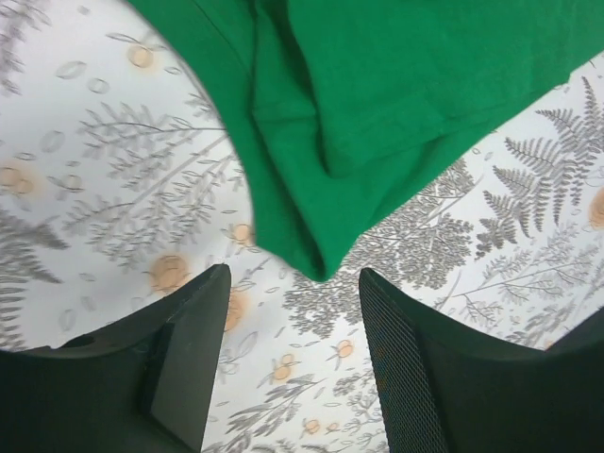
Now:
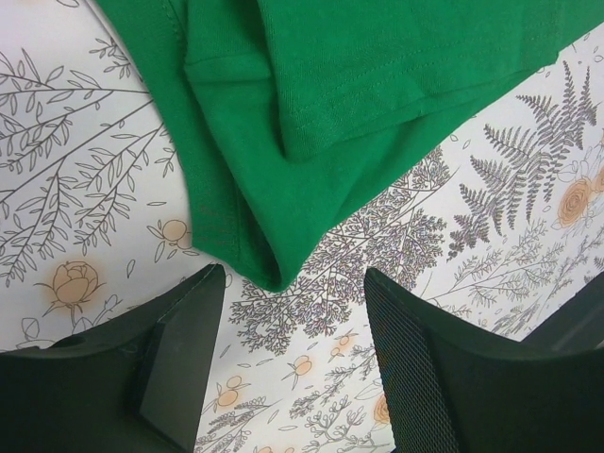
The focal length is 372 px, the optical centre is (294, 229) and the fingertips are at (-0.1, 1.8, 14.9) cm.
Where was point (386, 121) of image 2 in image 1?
[411, 141]
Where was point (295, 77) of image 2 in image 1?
[335, 113]
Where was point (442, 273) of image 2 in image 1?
[470, 271]
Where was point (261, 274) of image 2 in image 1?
[310, 268]
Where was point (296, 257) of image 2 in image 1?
[337, 254]
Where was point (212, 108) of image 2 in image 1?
[272, 139]
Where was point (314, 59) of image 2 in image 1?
[350, 99]
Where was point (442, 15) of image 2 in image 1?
[455, 54]
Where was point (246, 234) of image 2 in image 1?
[298, 235]
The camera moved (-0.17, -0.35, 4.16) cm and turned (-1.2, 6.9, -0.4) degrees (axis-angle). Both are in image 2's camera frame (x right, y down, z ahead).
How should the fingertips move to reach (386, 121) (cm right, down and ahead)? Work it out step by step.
In image 1: (411, 141)
Lens distortion: small, but the shift is too small to rely on once the turn is undone
Depth ≈ 16.7 cm
Right of the camera = (x − centre x) × depth / focal length = (386 − 294) × 16.7 / 372 = 4.1 cm
Down from the camera = (y − centre y) × depth / focal length = (121 − 229) × 16.7 / 372 = -4.8 cm
From the fingertips = (right, down, depth) − fingertips = (4.1, -4.8, 16.7) − (-0.1, 1.8, 14.9) = (4.2, -6.6, 1.8) cm
If I closed now, would that point be between the fingertips? no
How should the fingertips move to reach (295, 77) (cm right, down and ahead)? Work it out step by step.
In image 1: (335, 113)
Lens distortion: small
With the camera's turn undone = (335, 113) rotated by (1.2, -6.9, 0.4) degrees = (291, 105)
Disparity in y = 105 − 77 = 28 px
Pixels from centre = 105 − 229 = -124 px
Depth = (focal length × move down − pixels from centre × move ahead) / disparity = (372 × (-0.35) − (-124) × 4.16) / 28 = (-130.2 − (-515.84)) / 28 = 385.64 / 28 = 13.8 cm
Right of the camera = (x − centre x) × depth / focal length = (295 − 294) × 13.8 / 372 = 0.0 cm
Down from the camera = (y − centre y) × depth / focal length = (77 − 229) × 13.8 / 372 = -5.6 cm
From the fingertips = (right, down, depth) − fingertips = (0.0, -5.6, 13.8) − (-0.1, 1.8, 14.9) = (0.1, -7.4, -1.1) cm
If I closed now, would that point be between the fingertips? no
